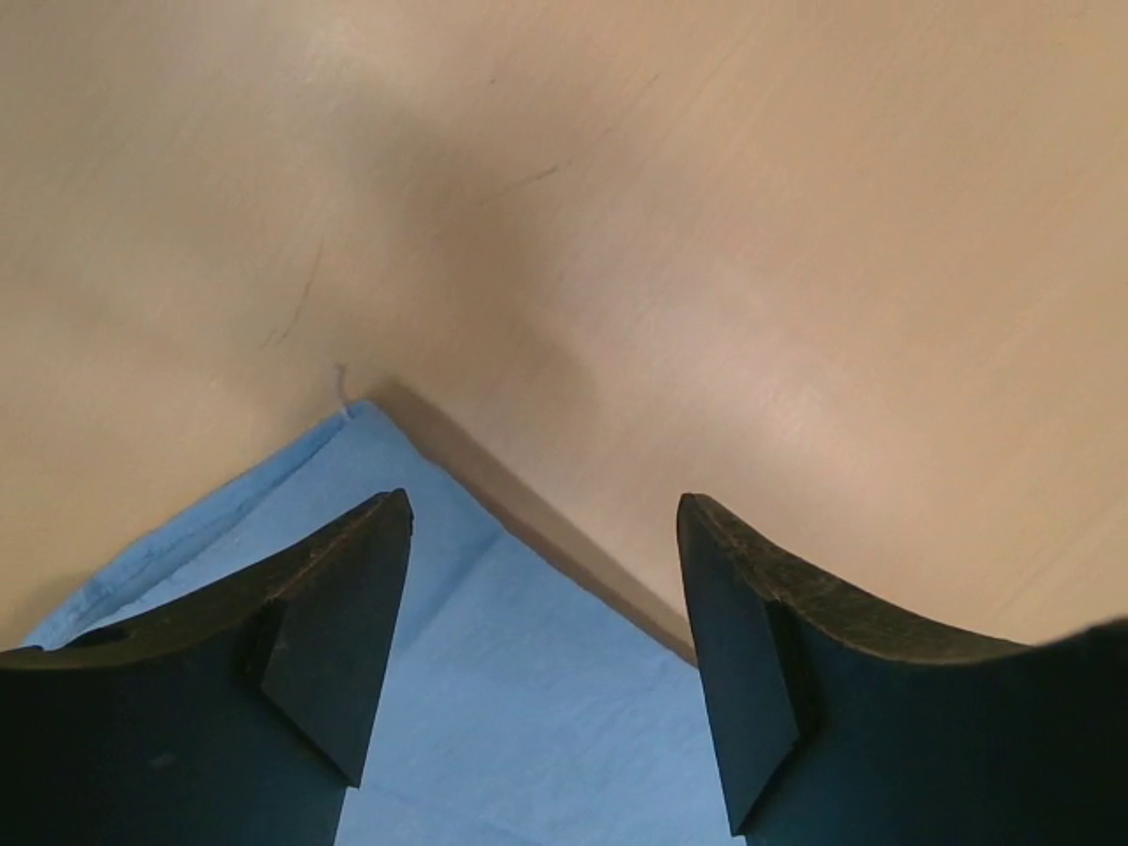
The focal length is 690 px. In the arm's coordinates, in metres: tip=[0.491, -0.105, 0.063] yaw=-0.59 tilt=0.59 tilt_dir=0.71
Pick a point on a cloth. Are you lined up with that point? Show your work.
Cloth: pixel (538, 721)
Going straight down, the gripper lands at: (520, 445)
Gap right in the picture ≈ 0.002 m
Gap up in the picture ≈ -0.091 m
Picture right, in the arm's axes = (cos(yaw), sin(yaw)) = (cos(-0.59), sin(-0.59)) = (0.831, -0.556)
Picture up, in the arm's axes = (-sin(yaw), cos(yaw)) = (0.556, 0.831)
Move = gap right × picture right + gap up × picture up = 0.002 × (0.831, -0.556) + (-0.091) × (0.556, 0.831) = (-0.049, -0.077) m
Target = tip + move = (0.491, -0.105) + (-0.049, -0.077) = (0.442, -0.182) m
Length of the move = √((-0.049)² + (-0.077)²) = 0.091 m
Lined up (within 0.02 m)? 0.091 ≥ 0.02, so no
